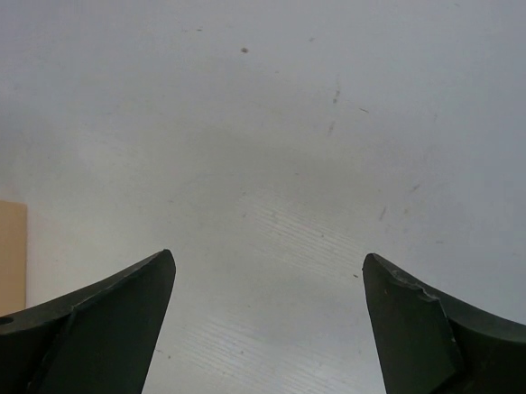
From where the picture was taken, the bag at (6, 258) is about 335 millimetres away.
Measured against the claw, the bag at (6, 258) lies left.
